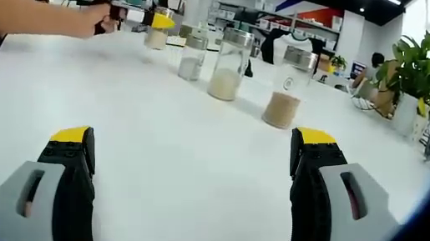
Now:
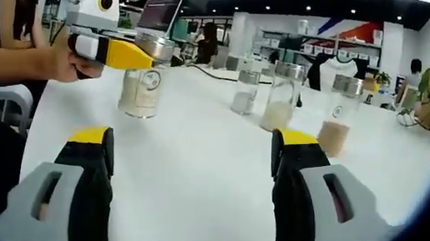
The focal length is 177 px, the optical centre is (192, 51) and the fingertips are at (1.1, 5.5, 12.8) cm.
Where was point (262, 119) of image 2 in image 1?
[209, 86]
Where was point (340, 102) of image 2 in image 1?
[290, 74]
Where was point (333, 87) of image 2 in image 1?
[284, 58]
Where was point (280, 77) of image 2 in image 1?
[228, 44]
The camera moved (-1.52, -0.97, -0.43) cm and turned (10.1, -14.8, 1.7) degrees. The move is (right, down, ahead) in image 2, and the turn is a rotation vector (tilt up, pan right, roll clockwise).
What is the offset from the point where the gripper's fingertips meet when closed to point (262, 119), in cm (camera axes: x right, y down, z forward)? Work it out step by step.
Match in image 1: (209, 86)
Lens distortion: too large to triangulate
Depth ≈ 28.3 cm
Right of the camera ≈ 12.6 cm
Down from the camera ≈ 12.3 cm
Offset = (right, down, depth) - fingertips = (12.6, 12.3, 28.3) - (1.1, 5.5, 12.8) = (11.5, 6.8, 15.5) cm
Between the fingers? no
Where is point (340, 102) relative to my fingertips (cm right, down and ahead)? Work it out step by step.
Match in image 1: (290, 74)
Lens distortion: too large to triangulate
Depth ≈ 17.8 cm
Right of the camera ≈ 21.1 cm
Down from the camera ≈ 7.3 cm
Offset = (right, down, depth) - fingertips = (21.1, 7.3, 17.8) - (1.1, 5.5, 12.8) = (20.0, 1.8, 5.0) cm
Between the fingers? no
